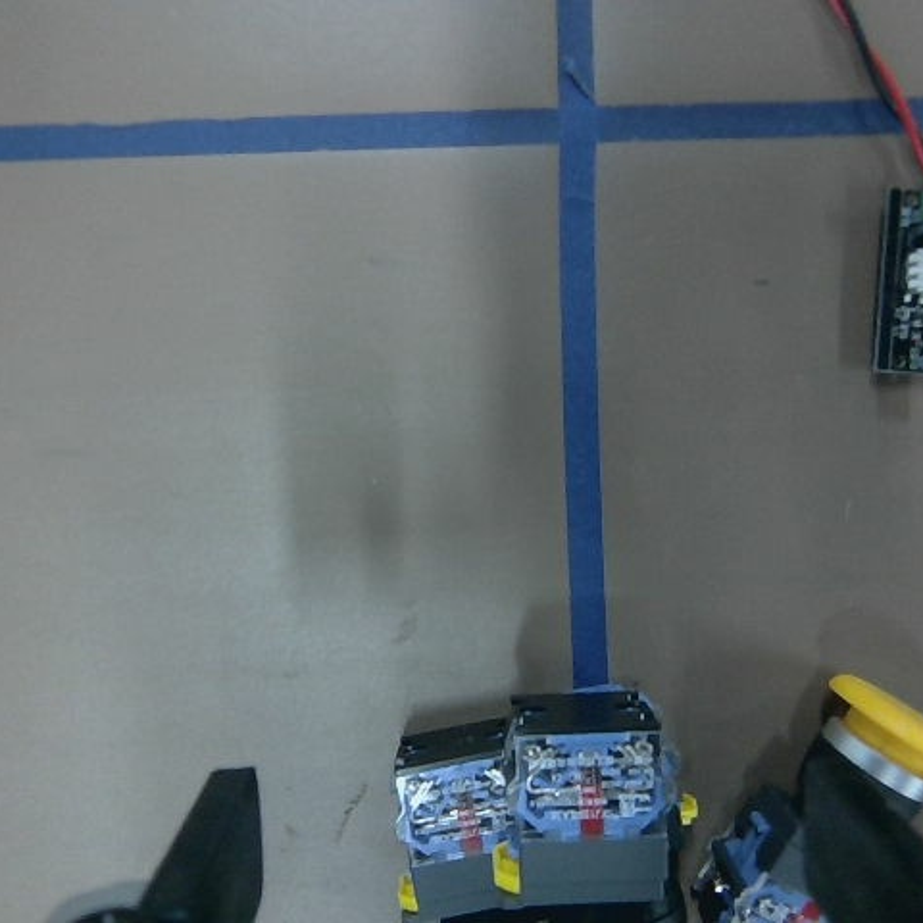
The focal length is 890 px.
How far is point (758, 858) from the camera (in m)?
0.23
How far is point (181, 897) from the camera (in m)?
0.11
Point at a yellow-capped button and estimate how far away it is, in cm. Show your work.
Location: (914, 741)
Edge pixels: (884, 754), (912, 711)
Apparent span = √((912 − 884)² + (754 − 711)²) = 51 px
True span ≈ 1.3 cm
Distance from the camera = focal length × true span ÷ apparent span = 890 × 1.3 ÷ 51 = 22.7 cm
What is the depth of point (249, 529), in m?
0.25
